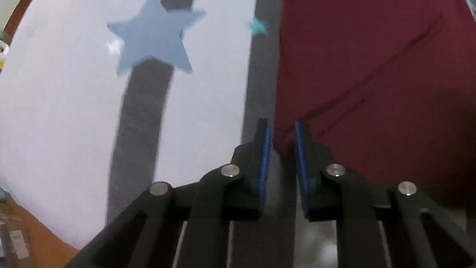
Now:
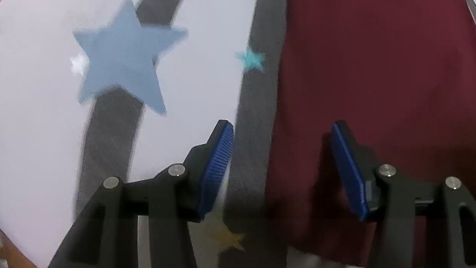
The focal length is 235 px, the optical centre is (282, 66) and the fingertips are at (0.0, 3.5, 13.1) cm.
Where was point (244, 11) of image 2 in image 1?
out of view
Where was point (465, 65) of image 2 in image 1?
[448, 24]
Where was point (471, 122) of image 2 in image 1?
[458, 74]
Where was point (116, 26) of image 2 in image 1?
[144, 14]
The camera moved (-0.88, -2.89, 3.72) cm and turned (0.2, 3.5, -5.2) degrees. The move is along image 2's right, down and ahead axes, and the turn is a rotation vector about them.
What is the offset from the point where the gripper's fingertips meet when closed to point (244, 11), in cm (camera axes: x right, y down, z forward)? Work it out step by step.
Same point in image 1: out of view, so can't triangulate
Depth ≈ 16.9 cm
Right of the camera = (x − centre x) × depth ÷ focal length = (244 − 282) × 16.9 ÷ 235 = -2.7 cm
Down from the camera = (y − centre y) × depth ÷ focal length = (11 − 66) × 16.9 ÷ 235 = -4.0 cm
Offset = (right, down, depth) − fingertips = (-2.7, -4.0, 16.9) − (0.0, 3.5, 13.1) = (-2.7, -7.5, 3.8) cm
Is that point where the fingertips would close? no
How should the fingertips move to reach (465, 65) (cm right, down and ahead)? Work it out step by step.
Same point in image 1: (448, 24)
Lens distortion: too large to triangulate
Depth ≈ 18.1 cm
Right of the camera ≈ 18.3 cm
Down from the camera ≈ -0.1 cm
Offset = (right, down, depth) − fingertips = (18.3, -0.1, 18.1) − (0.0, 3.5, 13.1) = (18.3, -3.6, 5.0) cm
Is that point where the fingertips would close? no
